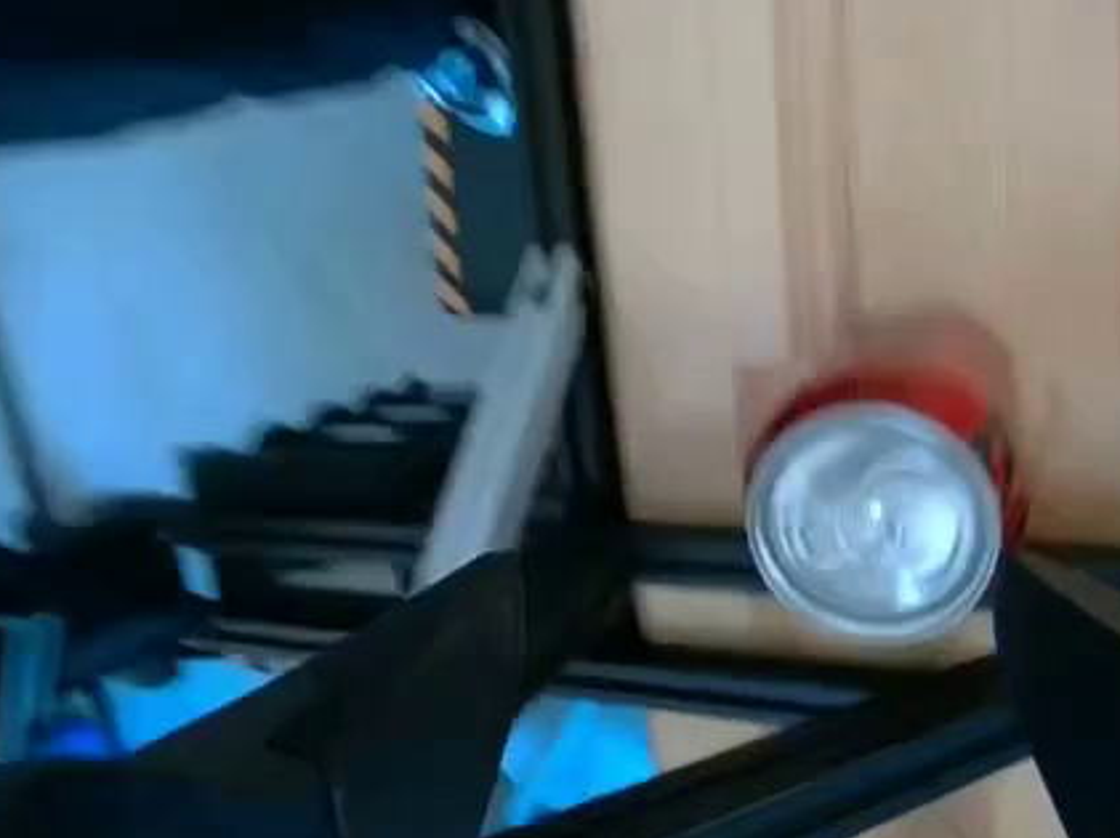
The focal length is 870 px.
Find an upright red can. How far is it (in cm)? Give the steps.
Location: (876, 517)
Edge pixels: (746, 502), (1017, 502)
Span in pixels = 1017 − 746 = 271 px
True span ≈ 5.9 cm
Distance = focal length × true span / span in pixels = 870 × 5.9 / 271 = 18.9 cm
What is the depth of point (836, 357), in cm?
30.5
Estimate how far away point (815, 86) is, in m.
0.281
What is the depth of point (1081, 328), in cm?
27.5
